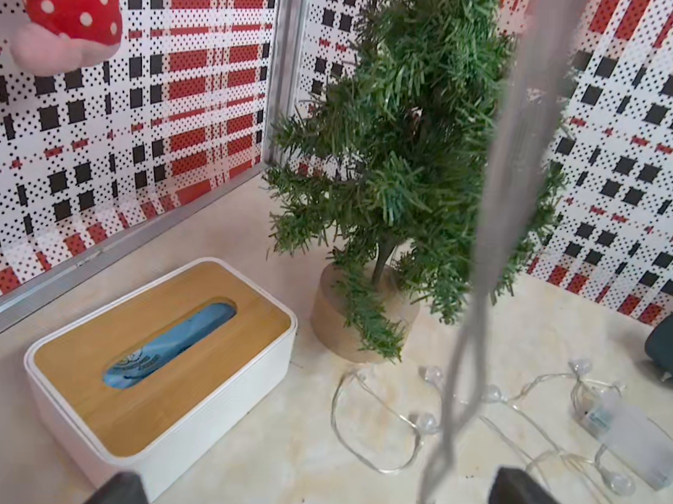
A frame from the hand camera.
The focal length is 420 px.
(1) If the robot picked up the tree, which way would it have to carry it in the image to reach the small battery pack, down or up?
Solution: down
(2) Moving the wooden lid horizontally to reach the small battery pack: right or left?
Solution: right
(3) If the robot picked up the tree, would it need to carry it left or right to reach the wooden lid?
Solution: left
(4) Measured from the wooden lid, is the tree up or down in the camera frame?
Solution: up
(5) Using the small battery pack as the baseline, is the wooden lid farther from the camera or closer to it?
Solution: closer
